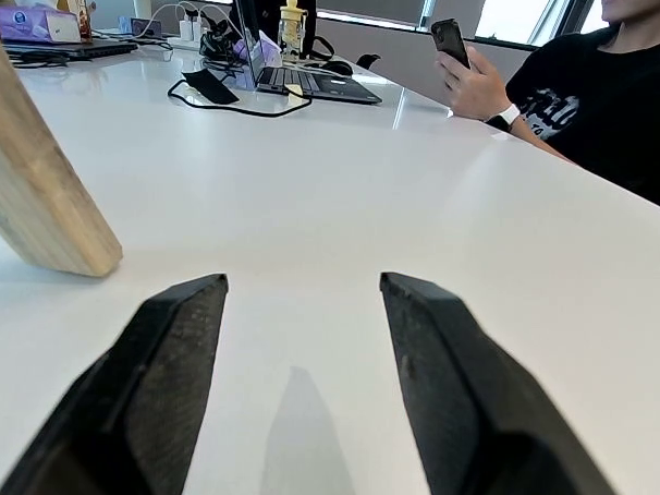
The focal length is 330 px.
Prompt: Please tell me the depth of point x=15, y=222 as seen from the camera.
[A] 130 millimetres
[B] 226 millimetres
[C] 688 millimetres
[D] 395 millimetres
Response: A

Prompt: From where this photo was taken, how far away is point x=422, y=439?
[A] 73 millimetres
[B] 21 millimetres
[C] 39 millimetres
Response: A

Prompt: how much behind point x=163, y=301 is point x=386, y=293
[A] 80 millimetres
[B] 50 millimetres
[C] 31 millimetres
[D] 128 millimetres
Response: C

